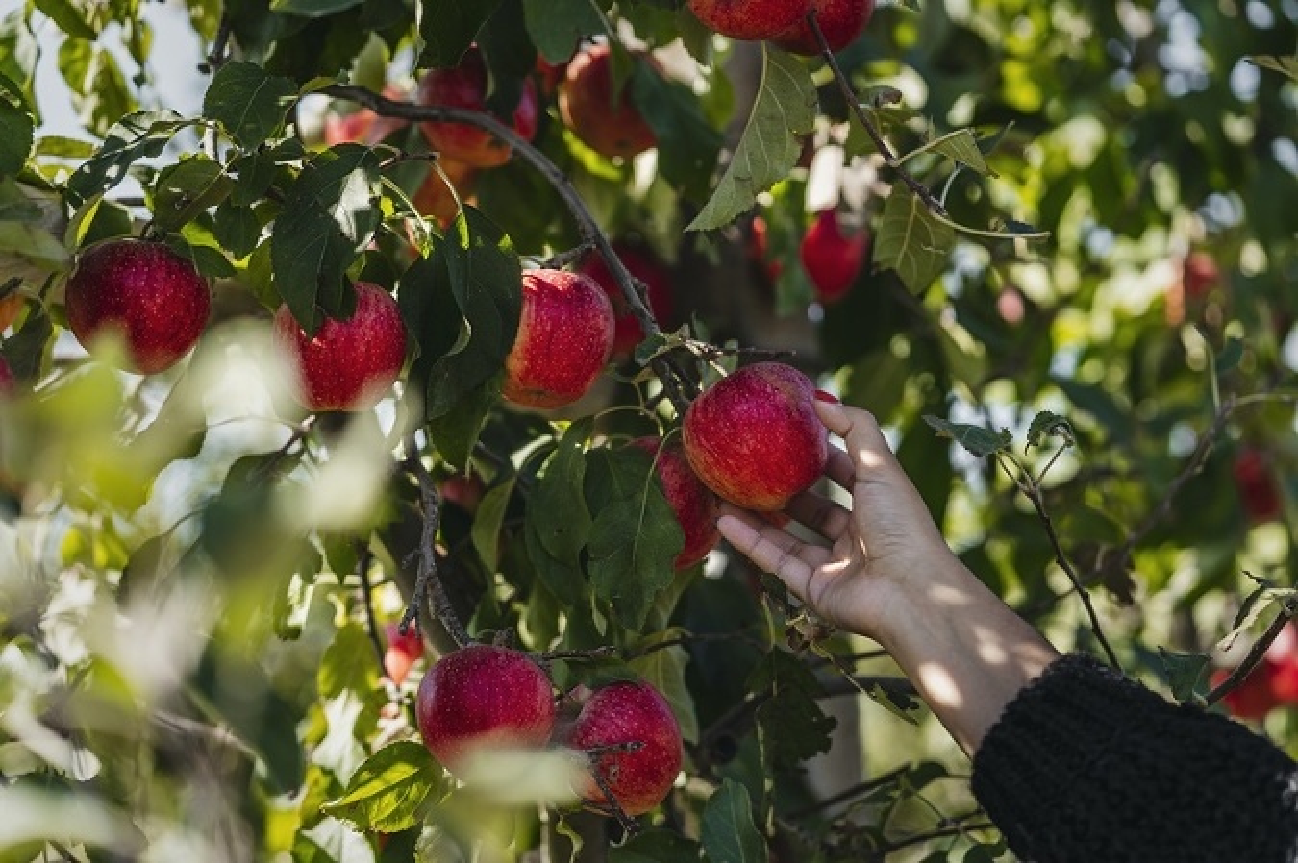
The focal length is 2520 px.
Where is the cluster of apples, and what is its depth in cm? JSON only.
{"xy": [539, 721], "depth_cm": 128.1}
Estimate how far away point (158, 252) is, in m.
1.33
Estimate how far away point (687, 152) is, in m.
1.68
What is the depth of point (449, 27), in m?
1.37
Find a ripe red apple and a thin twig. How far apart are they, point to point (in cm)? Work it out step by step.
Ripe red apple: at (756, 437), depth ≈ 134.8 cm
Thin twig: at (870, 122), depth ≈ 140.8 cm
Offset in the image plane ≈ 18.8 cm
Depth offset = 140.8 - 134.8 = 6.0 cm
Total distance = √(offset in the image plane² + depth offset²) = √(18.8² + 6.0²) = 19.7 cm
